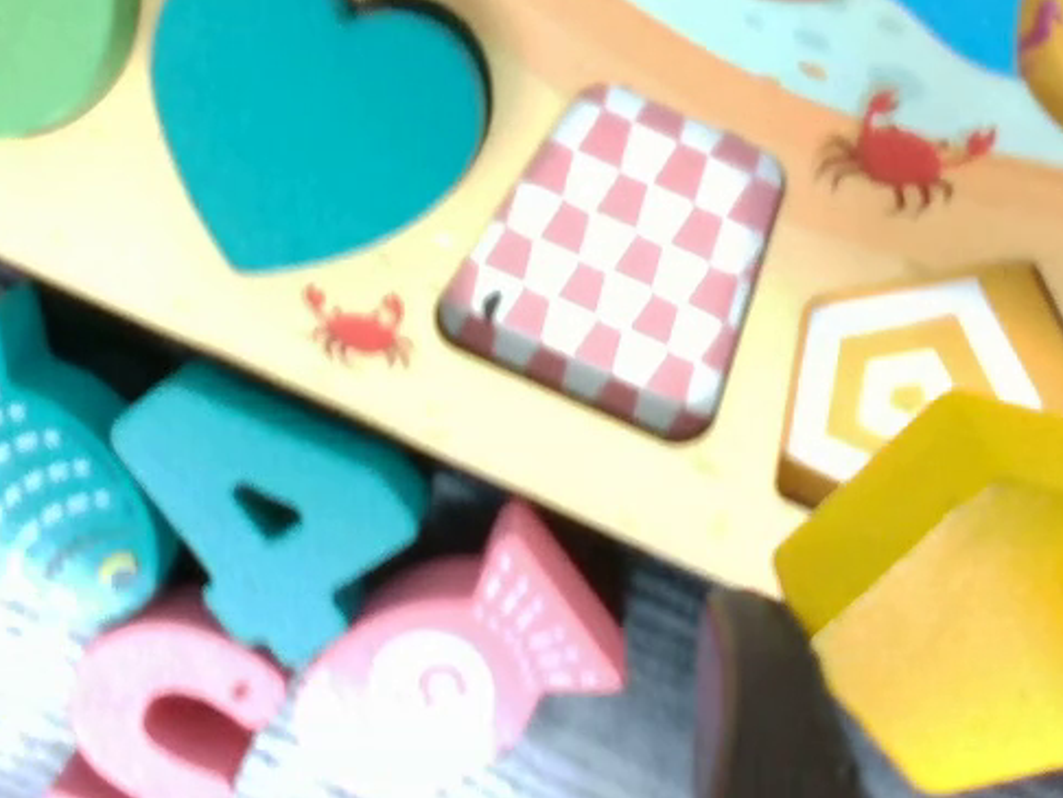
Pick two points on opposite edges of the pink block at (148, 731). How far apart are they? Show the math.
Actual size ≈ 2.3 cm
Opposite edges: (75, 693), (234, 776)
Size in the image = √((234 - 75)² + (776 - 693)²) = 179 px
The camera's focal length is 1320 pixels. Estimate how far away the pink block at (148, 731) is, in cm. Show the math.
Depth = focal length × actual size / size in the image = 1320 × 2.3 / 179 = 17.0 cm
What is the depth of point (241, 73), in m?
0.141
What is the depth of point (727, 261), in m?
0.150
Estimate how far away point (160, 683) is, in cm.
16.4
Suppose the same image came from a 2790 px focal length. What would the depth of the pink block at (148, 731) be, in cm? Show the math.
Depth = focal length × actual size / size in the image = 2790 × 2.3 / 179 = 35.8 cm
